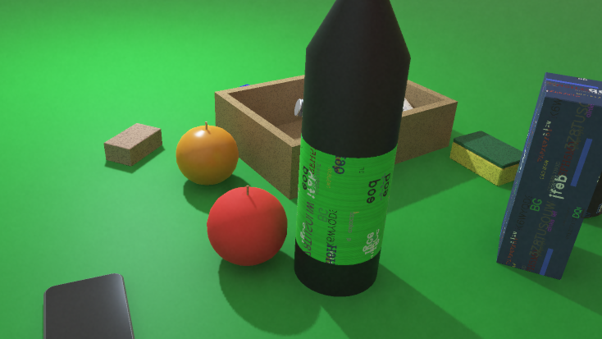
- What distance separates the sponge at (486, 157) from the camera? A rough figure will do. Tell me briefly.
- The depth of the sponge at (486, 157) is 726 mm.
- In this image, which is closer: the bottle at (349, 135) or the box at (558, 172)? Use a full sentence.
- Measured from the camera, the closer of the bottle at (349, 135) and the box at (558, 172) is the bottle.
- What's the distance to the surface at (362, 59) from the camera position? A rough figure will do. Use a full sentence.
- In this image, the depth of the surface at (362, 59) is roughly 406 mm.
